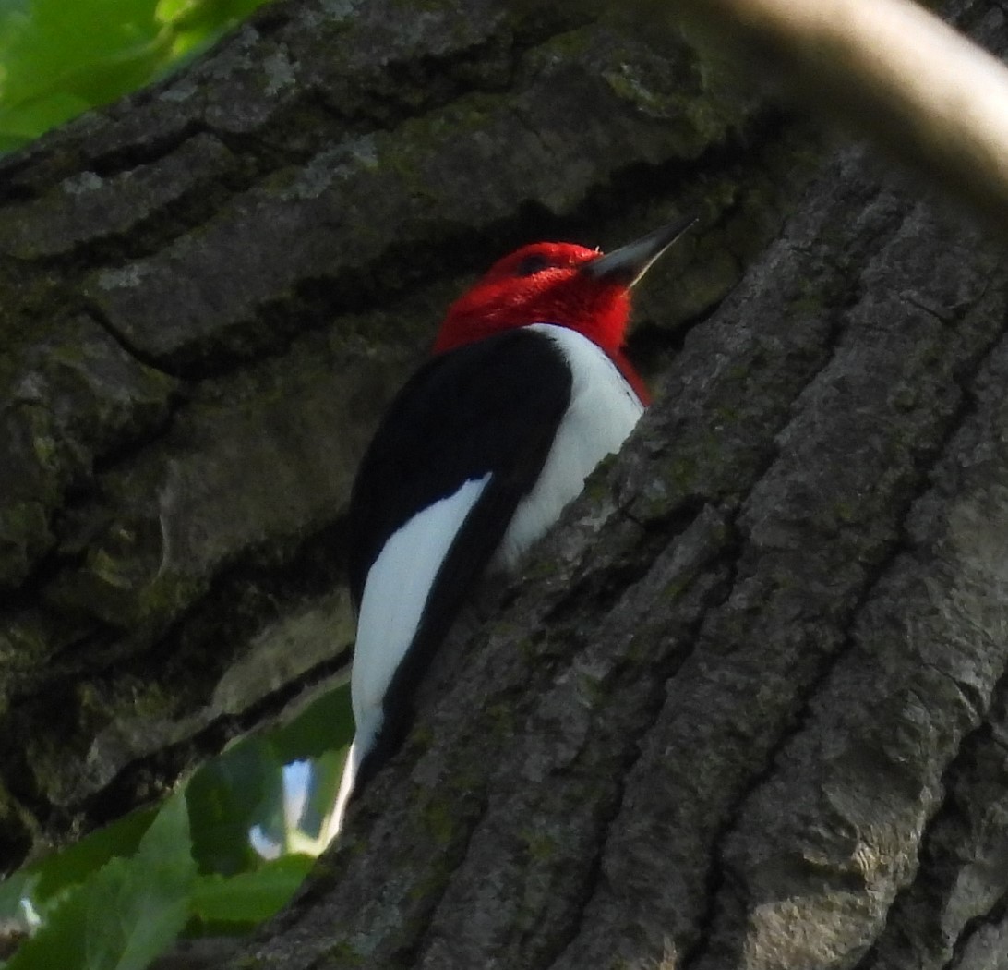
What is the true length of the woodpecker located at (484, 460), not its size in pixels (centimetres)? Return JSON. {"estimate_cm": 20.0}
